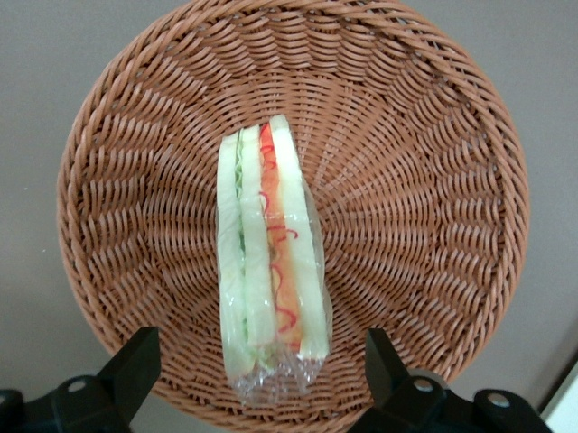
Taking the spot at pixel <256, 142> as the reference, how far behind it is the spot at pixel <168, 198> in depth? Approx. 4.6 centimetres.
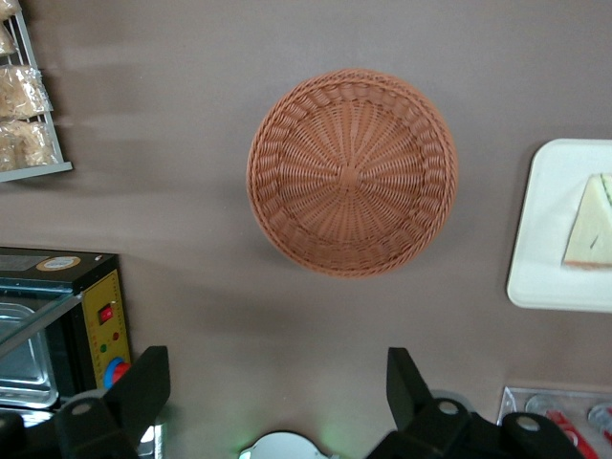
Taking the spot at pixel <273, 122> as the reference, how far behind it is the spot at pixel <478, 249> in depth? Approx. 7.8 centimetres.
